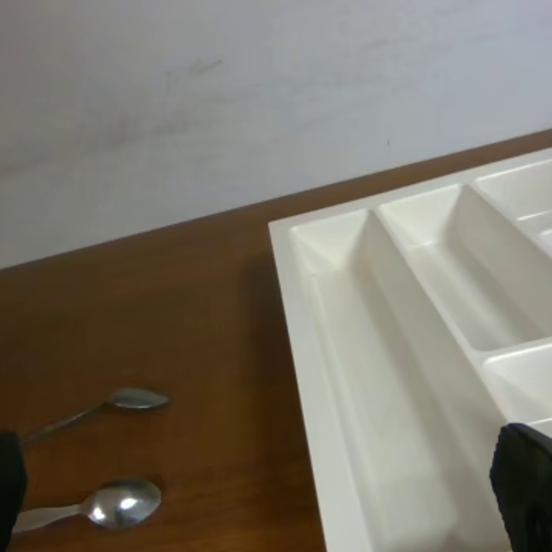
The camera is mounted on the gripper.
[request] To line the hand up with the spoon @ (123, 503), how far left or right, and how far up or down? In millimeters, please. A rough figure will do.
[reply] 79 mm left, then 167 mm down
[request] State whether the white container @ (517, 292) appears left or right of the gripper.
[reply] right
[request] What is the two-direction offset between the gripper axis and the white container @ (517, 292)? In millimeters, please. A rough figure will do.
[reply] 183 mm right, then 94 mm down
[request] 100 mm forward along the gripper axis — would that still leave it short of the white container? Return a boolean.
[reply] true
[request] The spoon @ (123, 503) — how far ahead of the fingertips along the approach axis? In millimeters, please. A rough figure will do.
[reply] 125 mm
